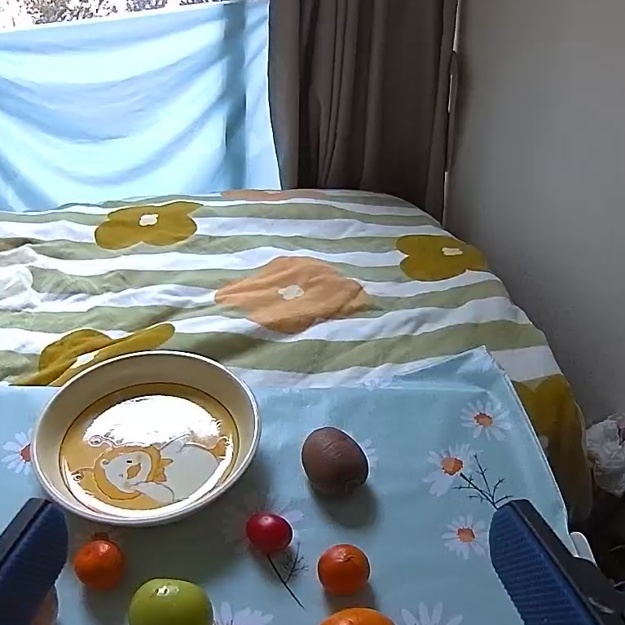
### Planning a pinch grasp on the tangerine: how wide is it? Reply in plain English.
0.036 m, roughly.

### Let me know the depth of the empty yellow bowl. Reply in plain English.
The empty yellow bowl sits about 0.437 m away.

### Please determine how far apart the red tomato at pixel (x=268, y=531) and the empty yellow bowl at pixel (x=144, y=436) are. Reply in plain English.
It's about 0.155 m.

